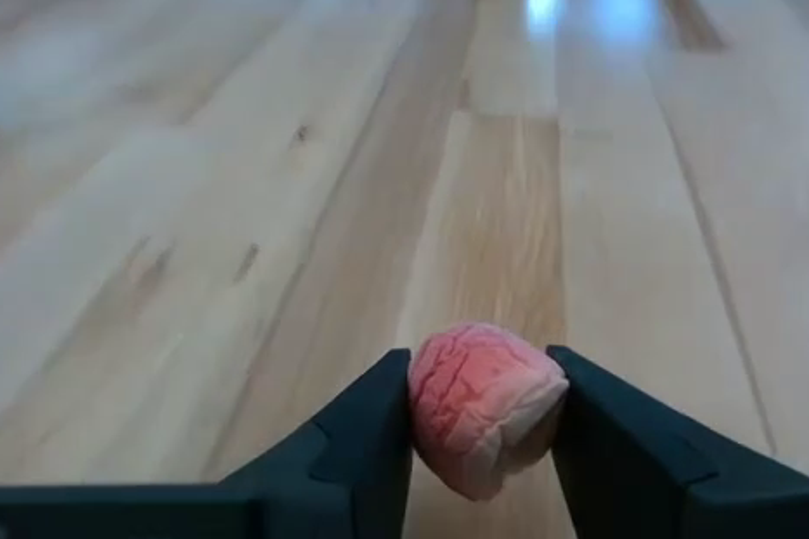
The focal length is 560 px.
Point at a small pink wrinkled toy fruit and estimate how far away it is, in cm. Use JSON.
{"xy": [485, 382], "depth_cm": 8.6}
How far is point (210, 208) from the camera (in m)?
0.191
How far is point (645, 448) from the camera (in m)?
0.066
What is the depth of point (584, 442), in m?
0.084
